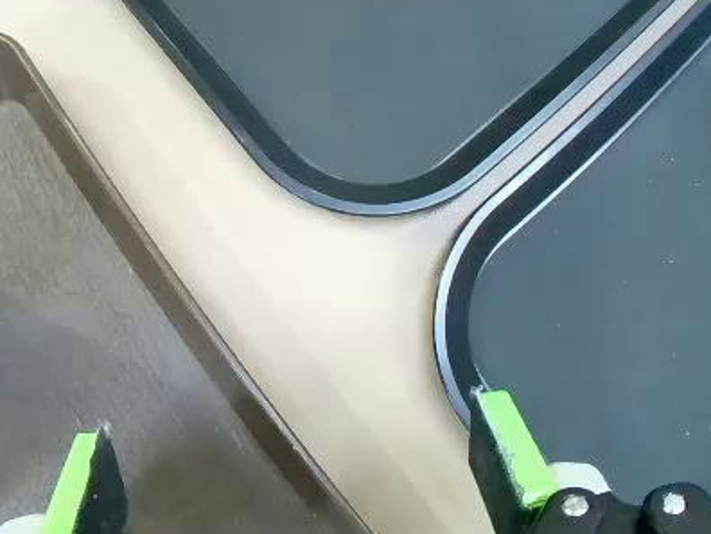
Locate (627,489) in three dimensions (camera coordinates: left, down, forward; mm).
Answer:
(-111, 90, 238)

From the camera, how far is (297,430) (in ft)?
0.80

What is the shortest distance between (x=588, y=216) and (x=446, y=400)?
0.09 metres

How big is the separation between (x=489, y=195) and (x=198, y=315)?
11.8cm

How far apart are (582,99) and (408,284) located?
0.10 metres

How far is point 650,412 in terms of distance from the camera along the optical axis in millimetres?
240

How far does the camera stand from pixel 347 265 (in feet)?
0.81

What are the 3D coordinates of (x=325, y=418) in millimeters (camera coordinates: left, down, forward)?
(10, 57, 243)

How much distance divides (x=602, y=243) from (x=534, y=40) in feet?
0.28

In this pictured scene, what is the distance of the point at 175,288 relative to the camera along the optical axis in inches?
9.63

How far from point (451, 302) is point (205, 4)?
0.519 ft

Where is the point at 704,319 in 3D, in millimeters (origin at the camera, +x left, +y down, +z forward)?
(-145, 23, 242)

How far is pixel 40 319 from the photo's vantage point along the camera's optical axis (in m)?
0.24

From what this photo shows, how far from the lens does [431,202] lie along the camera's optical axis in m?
0.24

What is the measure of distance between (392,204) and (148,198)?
0.10m

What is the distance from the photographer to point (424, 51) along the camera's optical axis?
0.824ft

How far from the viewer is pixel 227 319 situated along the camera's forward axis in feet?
0.81

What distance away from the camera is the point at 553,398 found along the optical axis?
0.791 feet
